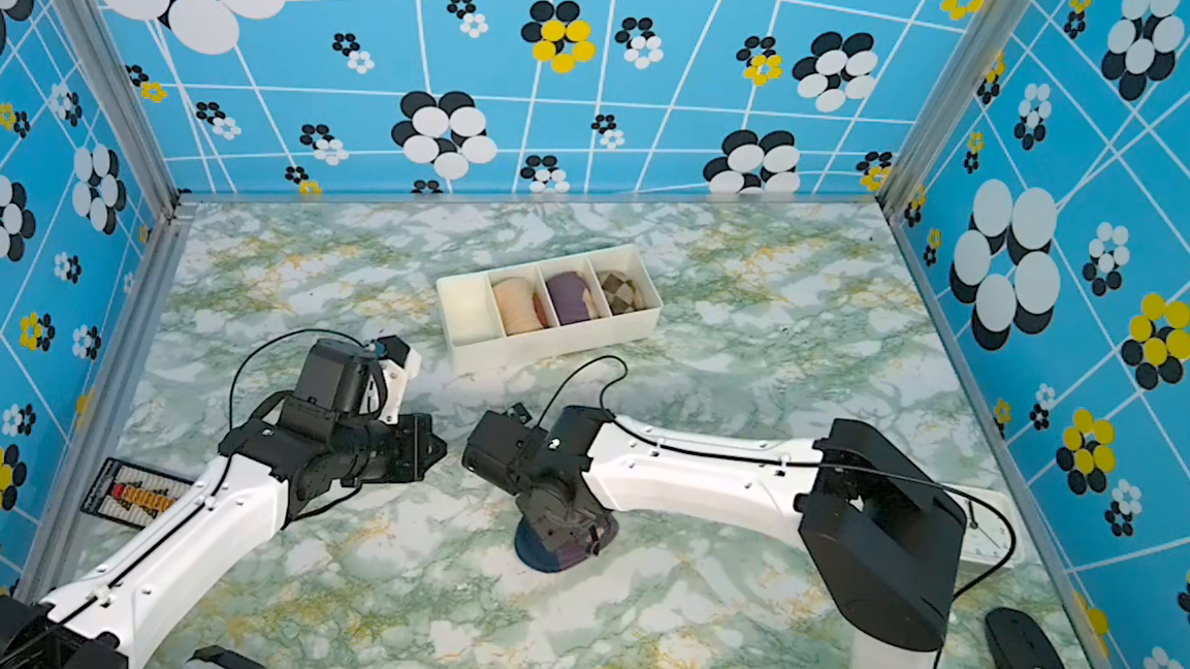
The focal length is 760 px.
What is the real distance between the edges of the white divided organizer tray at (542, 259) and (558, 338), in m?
0.119
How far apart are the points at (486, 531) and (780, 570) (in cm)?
33.6
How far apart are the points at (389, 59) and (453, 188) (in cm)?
25.7
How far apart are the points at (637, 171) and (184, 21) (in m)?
0.712
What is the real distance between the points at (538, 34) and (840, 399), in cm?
63.4
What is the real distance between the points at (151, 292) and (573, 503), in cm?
78.9
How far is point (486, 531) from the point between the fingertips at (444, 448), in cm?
12.9
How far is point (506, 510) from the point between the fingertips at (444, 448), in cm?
12.9
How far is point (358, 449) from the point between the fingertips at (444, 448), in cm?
15.4
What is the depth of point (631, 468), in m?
0.580
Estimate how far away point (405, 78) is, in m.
1.101
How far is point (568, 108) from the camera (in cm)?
114.0
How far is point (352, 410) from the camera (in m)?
0.688
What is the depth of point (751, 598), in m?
0.840
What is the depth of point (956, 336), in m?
1.104
